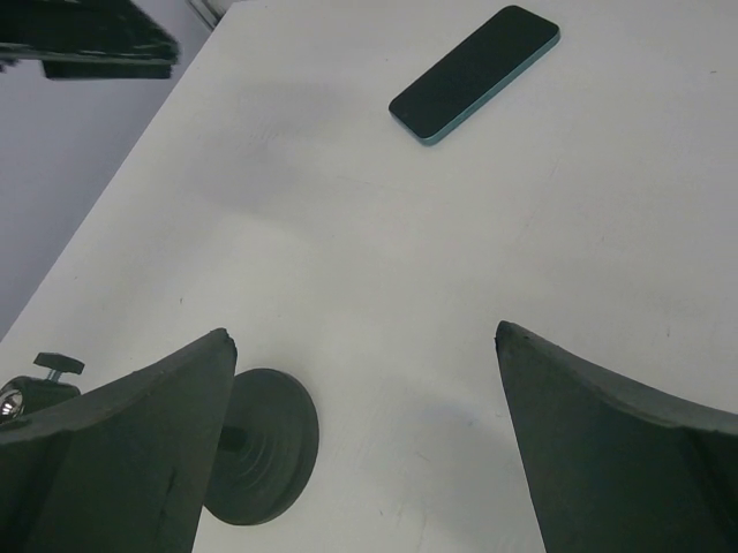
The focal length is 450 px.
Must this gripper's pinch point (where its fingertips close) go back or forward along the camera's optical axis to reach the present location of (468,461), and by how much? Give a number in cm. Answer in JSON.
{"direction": "forward", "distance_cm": 12.0}

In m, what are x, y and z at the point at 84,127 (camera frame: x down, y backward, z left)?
(-0.233, -0.667, 0.428)

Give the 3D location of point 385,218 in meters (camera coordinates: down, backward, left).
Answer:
(-0.054, -0.378, -0.013)

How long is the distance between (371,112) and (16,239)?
564mm

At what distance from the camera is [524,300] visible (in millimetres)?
295

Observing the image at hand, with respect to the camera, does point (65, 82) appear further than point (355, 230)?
Yes

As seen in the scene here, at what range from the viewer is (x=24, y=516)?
2.37 inches

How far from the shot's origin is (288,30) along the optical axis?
22.92 inches

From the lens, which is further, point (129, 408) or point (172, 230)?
point (172, 230)

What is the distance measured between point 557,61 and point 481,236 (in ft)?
0.546

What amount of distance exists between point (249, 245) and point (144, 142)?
0.332m

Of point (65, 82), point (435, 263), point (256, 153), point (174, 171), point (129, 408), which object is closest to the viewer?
point (129, 408)

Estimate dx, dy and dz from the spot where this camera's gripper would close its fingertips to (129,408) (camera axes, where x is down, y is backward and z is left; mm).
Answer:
(6, 64, 45)

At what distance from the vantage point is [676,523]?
66 mm

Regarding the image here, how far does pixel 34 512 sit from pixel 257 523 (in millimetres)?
288

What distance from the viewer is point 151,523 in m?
0.093

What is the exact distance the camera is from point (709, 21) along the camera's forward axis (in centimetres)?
31.6

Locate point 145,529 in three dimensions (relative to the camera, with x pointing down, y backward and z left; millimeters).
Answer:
(50, -90, 46)

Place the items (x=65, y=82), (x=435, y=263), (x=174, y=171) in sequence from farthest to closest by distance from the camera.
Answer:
(x=65, y=82) > (x=174, y=171) > (x=435, y=263)

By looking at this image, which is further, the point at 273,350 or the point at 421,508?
the point at 273,350

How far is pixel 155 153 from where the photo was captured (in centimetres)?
61.3

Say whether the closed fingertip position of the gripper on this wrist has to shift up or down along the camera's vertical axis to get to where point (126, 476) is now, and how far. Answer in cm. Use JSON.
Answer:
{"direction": "down", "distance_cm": 1.9}

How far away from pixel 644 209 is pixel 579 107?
3.98 inches

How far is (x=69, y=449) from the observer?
2.67 inches

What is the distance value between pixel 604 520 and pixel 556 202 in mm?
265

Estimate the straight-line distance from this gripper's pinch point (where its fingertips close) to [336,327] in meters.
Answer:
0.208

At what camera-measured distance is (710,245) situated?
0.845 feet
